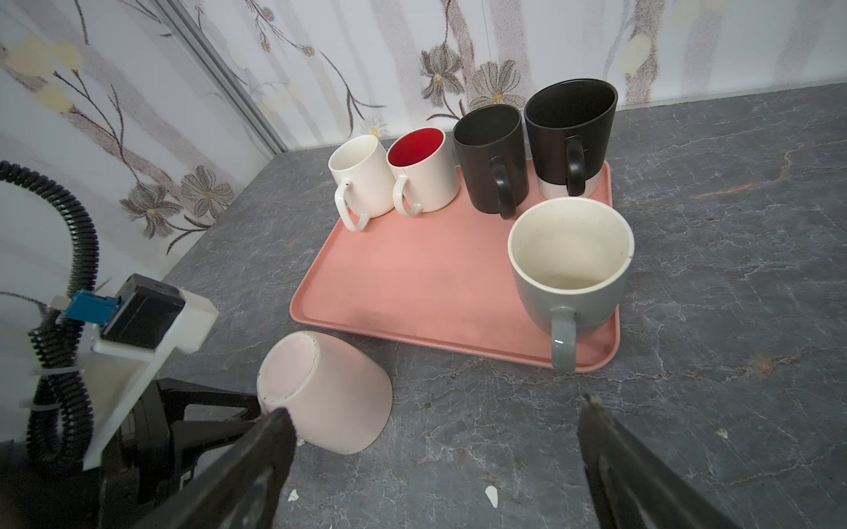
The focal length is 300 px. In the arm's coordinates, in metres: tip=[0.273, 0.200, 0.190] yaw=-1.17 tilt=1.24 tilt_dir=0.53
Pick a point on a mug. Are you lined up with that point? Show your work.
Mug: pixel (571, 243)
Where the gripper would land, going straight down: (517, 495)
Gap right in the image ≈ 0.085 m
Gap up in the image ≈ 0.149 m
Image right, in the arm's axes = (cos(yaw), sin(yaw)) = (cos(-1.17), sin(-1.17)) = (0.390, -0.921)
Image up, in the arm's axes = (-sin(yaw), cos(yaw)) = (0.921, 0.390)
Move = gap right * image right + gap up * image up = 0.085 * (0.390, -0.921) + 0.149 * (0.921, 0.390) = (0.170, -0.020) m
Goal = tip + move = (0.273, 0.200) + (0.170, -0.020) = (0.443, 0.180) m
Length of the move = sqrt(0.170^2 + (-0.020)^2) = 0.171 m
Lined up (within 0.02 m)? 0.171 >= 0.02, so no
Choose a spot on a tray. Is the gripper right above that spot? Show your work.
Tray: pixel (413, 280)
Where the gripper would land, going straight down: (517, 495)
Gap right in the image ≈ -0.086 m
Gap up in the image ≈ 0.203 m
Image right, in the arm's axes = (cos(yaw), sin(yaw)) = (cos(-1.17), sin(-1.17)) = (0.390, -0.921)
Image up, in the arm's axes = (-sin(yaw), cos(yaw)) = (0.921, 0.390)
Move = gap right * image right + gap up * image up = -0.086 * (0.390, -0.921) + 0.203 * (0.921, 0.390) = (0.153, 0.158) m
Goal = tip + move = (0.273, 0.200) + (0.153, 0.158) = (0.426, 0.358) m
Length of the move = sqrt(0.153^2 + 0.158^2) = 0.220 m
Lined up (within 0.02 m)? 0.220 >= 0.02, so no
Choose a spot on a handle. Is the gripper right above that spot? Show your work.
Handle: pixel (345, 184)
Where the gripper would land, going straight down: (517, 495)
Gap right in the image ≈ -0.156 m
Gap up in the image ≈ 0.316 m
Image right, in the arm's axes = (cos(yaw), sin(yaw)) = (cos(-1.17), sin(-1.17)) = (0.390, -0.921)
Image up, in the arm's axes = (-sin(yaw), cos(yaw)) = (0.921, 0.390)
Move = gap right * image right + gap up * image up = -0.156 * (0.390, -0.921) + 0.316 * (0.921, 0.390) = (0.230, 0.267) m
Goal = tip + move = (0.273, 0.200) + (0.230, 0.267) = (0.503, 0.467) m
Length of the move = sqrt(0.230^2 + 0.267^2) = 0.352 m
Lined up (within 0.02 m)? 0.352 >= 0.02, so no
